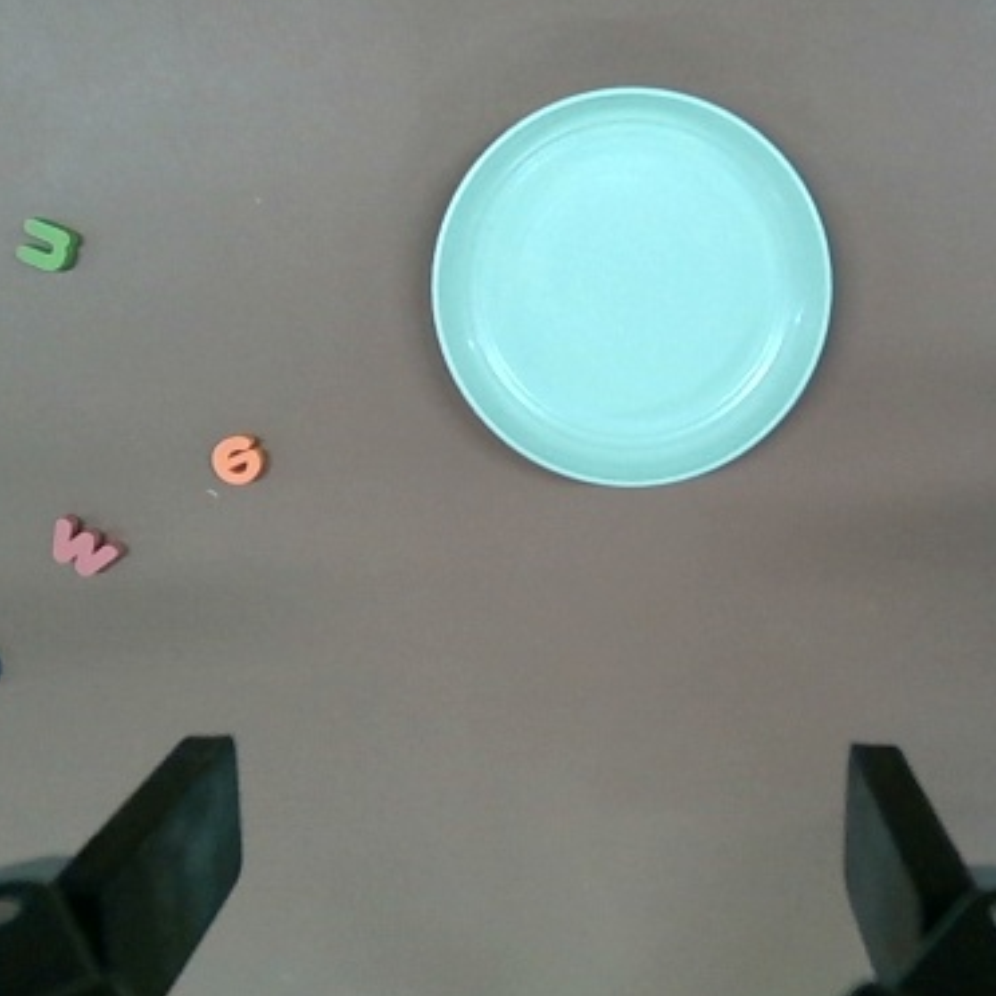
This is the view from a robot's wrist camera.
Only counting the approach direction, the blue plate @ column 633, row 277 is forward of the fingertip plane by 38 cm.
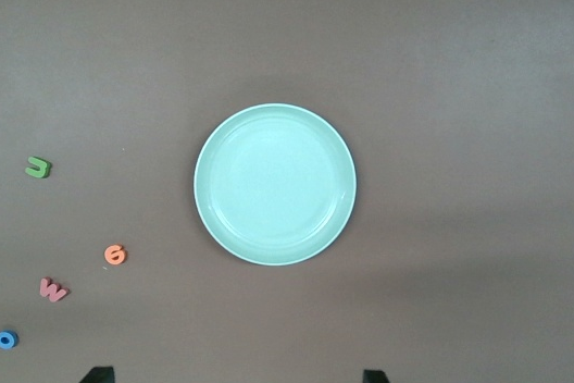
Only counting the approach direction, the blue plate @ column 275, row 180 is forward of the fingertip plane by 38 cm.
